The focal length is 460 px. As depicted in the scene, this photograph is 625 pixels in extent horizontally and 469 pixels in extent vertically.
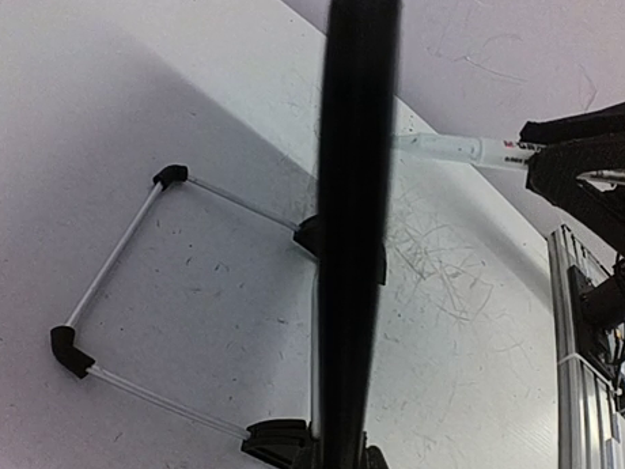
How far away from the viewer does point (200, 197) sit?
1.007 ft

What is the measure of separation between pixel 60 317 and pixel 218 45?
1.149 feet

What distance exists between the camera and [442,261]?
0.432m

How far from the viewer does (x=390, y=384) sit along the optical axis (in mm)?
294

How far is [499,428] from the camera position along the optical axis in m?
0.324

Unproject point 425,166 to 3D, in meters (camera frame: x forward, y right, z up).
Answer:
(0.552, 0.139, 0.083)

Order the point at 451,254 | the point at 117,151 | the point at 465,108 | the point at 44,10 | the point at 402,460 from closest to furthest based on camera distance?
the point at 402,460, the point at 117,151, the point at 44,10, the point at 451,254, the point at 465,108

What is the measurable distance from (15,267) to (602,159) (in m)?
0.257

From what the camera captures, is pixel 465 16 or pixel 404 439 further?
pixel 465 16

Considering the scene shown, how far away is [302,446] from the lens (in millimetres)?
214

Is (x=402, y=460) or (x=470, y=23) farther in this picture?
(x=470, y=23)

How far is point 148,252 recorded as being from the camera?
0.839 feet

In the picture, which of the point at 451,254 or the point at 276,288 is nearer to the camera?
the point at 276,288

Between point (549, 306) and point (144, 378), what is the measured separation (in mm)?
492

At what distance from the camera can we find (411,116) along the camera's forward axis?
655 mm

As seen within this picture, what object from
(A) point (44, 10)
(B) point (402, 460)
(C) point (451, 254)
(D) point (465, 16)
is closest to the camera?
(B) point (402, 460)

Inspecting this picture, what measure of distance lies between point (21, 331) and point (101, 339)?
1.59 inches

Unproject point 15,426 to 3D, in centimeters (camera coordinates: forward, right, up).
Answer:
(15.7, -12.6, -8.0)

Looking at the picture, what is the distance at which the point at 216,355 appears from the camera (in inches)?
9.43

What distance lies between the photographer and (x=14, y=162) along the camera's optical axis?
23.3 cm

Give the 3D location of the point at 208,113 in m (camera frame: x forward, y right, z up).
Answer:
(0.371, -0.087, 0.100)

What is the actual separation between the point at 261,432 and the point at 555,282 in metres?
0.505

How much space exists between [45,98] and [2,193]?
0.093 metres
